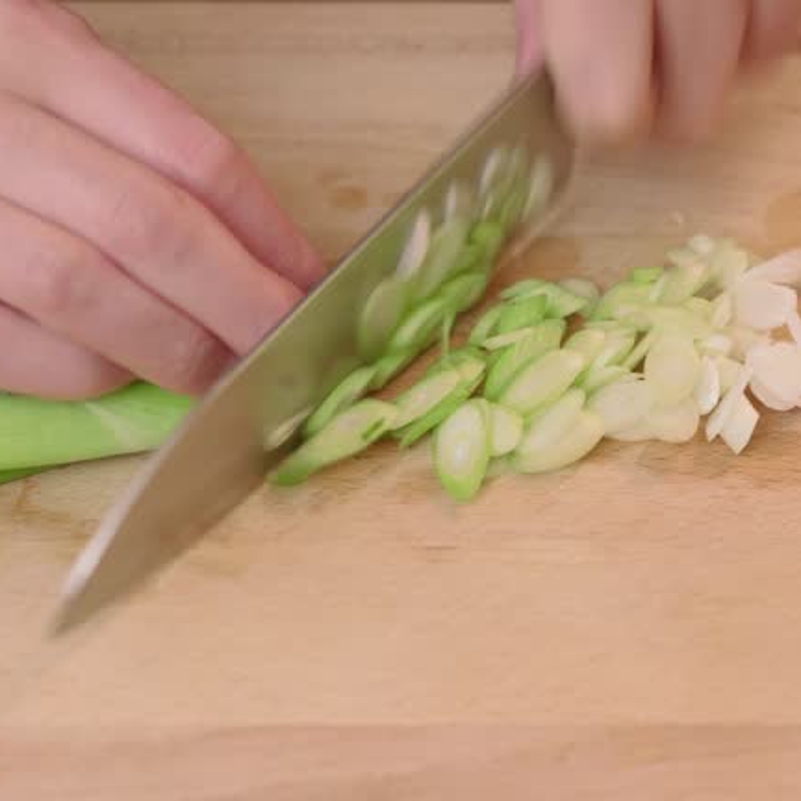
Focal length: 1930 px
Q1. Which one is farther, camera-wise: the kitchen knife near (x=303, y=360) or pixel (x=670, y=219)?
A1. Pixel (x=670, y=219).

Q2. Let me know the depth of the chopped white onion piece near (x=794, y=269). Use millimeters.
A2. Roughly 500 millimeters.

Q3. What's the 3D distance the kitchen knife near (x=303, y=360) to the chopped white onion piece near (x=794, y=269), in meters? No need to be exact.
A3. Roughly 0.14 meters.

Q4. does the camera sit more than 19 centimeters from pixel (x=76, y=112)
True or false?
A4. True.

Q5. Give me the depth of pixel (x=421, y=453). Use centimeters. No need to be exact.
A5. Roughly 47 centimeters.

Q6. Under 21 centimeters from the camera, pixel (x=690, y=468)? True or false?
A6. False.

